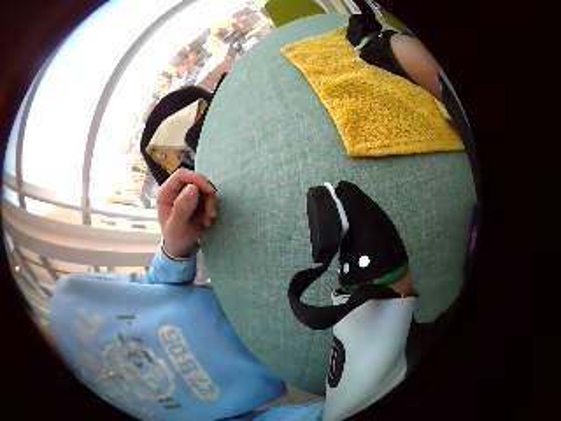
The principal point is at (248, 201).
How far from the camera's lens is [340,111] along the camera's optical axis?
0.10 m

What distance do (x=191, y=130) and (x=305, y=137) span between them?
0.30 metres

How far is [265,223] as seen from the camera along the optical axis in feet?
0.49

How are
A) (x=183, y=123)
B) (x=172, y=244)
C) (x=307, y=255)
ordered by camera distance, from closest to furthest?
(x=307, y=255), (x=172, y=244), (x=183, y=123)

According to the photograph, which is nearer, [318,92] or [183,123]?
[318,92]

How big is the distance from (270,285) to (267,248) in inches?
1.64

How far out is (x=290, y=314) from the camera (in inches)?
4.34

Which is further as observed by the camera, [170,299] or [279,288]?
[170,299]

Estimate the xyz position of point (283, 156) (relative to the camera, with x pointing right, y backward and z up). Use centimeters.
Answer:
(3.9, -14.8, 5.0)

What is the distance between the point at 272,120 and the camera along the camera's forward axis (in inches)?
6.47

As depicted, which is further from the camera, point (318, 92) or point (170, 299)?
point (170, 299)

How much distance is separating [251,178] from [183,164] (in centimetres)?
45.7

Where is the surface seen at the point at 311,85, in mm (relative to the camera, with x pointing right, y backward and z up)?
(79, -128, 148)

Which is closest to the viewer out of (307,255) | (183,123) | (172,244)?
(307,255)

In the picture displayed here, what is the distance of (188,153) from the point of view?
0.50 meters

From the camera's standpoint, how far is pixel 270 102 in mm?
170

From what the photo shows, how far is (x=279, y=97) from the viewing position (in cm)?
16.1

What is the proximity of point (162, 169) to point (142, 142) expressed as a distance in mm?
161

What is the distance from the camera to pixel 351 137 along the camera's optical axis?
0.324ft

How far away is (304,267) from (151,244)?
57.40 inches

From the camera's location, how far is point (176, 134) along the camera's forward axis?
454 millimetres

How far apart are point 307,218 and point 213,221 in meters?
0.14

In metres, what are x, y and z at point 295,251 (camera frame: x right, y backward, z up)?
(0.045, -0.123, -0.049)
